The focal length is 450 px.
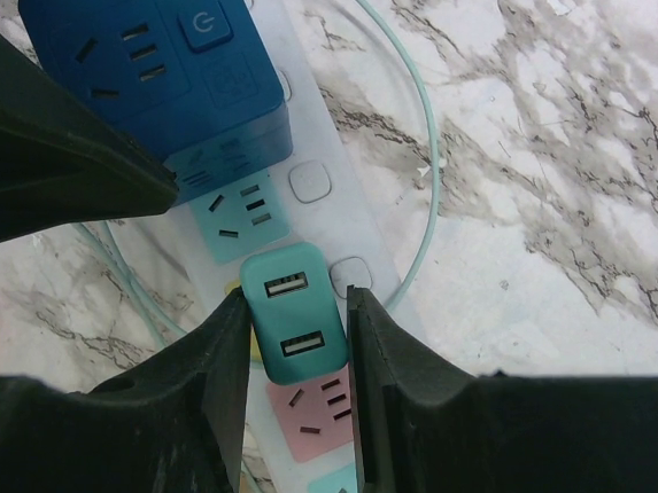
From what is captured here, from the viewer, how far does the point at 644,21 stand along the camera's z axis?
219mm

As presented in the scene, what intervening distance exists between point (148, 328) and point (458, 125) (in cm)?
17.4

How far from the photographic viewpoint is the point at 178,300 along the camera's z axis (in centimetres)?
20.8

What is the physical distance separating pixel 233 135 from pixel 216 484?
8.8cm

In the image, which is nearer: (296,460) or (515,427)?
(515,427)

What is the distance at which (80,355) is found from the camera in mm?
205

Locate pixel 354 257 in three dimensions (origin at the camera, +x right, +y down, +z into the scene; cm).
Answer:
(1.0, 0.4, 18.4)

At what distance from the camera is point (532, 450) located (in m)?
0.031

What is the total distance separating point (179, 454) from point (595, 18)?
0.259 metres

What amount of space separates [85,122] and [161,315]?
13.5cm

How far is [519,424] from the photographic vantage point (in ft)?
0.107

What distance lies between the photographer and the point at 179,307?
207mm

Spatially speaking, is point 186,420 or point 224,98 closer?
point 186,420

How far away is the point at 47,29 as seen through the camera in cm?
12.1

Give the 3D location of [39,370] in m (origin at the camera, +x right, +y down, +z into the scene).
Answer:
(-0.133, 0.057, 0.205)

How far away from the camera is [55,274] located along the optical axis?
20.7 cm

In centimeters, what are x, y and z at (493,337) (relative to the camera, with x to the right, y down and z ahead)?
(7.7, 4.3, 21.1)

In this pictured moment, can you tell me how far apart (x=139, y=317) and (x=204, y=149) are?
0.112 m

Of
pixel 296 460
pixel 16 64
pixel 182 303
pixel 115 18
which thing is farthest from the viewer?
pixel 182 303

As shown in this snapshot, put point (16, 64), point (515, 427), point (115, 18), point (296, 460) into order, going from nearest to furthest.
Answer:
1. point (515, 427)
2. point (16, 64)
3. point (115, 18)
4. point (296, 460)

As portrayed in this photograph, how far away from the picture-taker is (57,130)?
77 mm

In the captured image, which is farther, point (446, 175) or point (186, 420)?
point (446, 175)
